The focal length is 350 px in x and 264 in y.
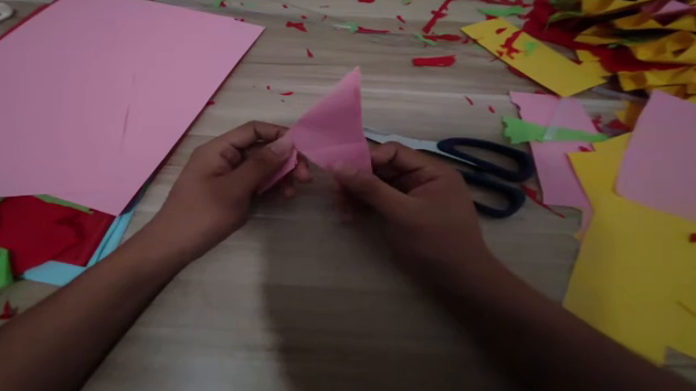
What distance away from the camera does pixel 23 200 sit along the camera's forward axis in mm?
229

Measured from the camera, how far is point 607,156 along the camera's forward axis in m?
0.34

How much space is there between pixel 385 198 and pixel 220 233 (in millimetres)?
103

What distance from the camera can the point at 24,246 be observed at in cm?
22.7

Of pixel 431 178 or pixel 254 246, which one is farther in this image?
pixel 254 246

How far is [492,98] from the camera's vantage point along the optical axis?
351 millimetres

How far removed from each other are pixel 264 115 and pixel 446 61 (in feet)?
0.69

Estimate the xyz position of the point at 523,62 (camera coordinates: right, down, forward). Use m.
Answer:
(0.185, -0.187, 0.372)

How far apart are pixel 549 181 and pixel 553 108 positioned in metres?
0.10

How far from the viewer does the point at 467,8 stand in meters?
0.39

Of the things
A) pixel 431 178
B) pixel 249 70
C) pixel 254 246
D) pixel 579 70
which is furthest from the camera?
pixel 579 70

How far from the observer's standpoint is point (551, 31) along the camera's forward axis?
394 millimetres

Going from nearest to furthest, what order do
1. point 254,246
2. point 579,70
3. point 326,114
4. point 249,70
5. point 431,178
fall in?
point 326,114 < point 431,178 < point 254,246 < point 249,70 < point 579,70

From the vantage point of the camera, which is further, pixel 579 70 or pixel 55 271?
pixel 579 70

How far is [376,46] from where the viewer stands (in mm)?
351

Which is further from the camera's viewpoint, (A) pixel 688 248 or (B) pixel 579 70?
(B) pixel 579 70

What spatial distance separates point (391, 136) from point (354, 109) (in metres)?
0.12

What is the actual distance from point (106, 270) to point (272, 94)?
22.7cm

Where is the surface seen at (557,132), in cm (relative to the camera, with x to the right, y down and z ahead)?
(18.3, -7.7, 33.7)

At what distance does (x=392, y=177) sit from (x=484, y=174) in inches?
3.82

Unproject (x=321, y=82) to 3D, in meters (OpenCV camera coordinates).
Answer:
(-0.024, -0.147, 0.322)

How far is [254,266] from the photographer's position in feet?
0.87

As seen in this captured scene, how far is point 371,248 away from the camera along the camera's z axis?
285mm
